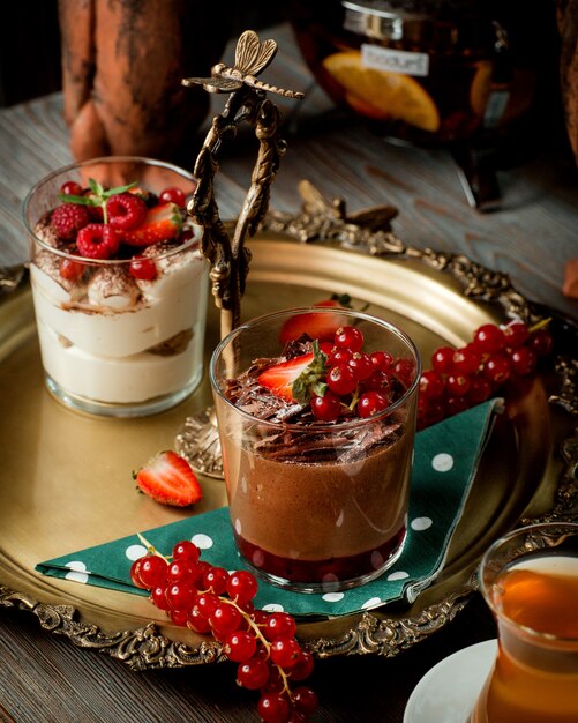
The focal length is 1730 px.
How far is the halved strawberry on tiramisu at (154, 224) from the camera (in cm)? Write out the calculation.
Opposite edges: (124, 234), (182, 222)
Real size ≈ 2.7 cm
Size in the image = √((182 - 124)² + (234 - 222)²) = 59 px
Distance from the camera = focal length · real size / size in the image = 1730 · 2.7 / 59 = 79.2 cm
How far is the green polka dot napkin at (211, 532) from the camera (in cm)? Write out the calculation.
Opposite edges: (40, 573), (502, 408)
Real size ≈ 20.1 cm
Size in the image = √((502 - 40)² + (573 - 408)²) = 491 px
Distance from the camera = focal length · real size / size in the image = 1730 · 20.1 / 491 = 70.8 cm
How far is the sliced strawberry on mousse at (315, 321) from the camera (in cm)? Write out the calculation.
Opposite edges: (280, 340), (351, 302)
Real size ≈ 3.3 cm
Size in the image = √((351 - 280)² + (340 - 302)²) = 81 px
Distance from the camera = focal length · real size / size in the image = 1730 · 3.3 / 81 = 70.5 cm
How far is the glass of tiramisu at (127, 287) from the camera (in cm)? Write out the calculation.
Opposite edges: (115, 158), (115, 416)
Real size ≈ 11.4 cm
Size in the image = 416 - 158 = 258 px
Distance from the camera = focal length · real size / size in the image = 1730 · 11.4 / 258 = 76.4 cm
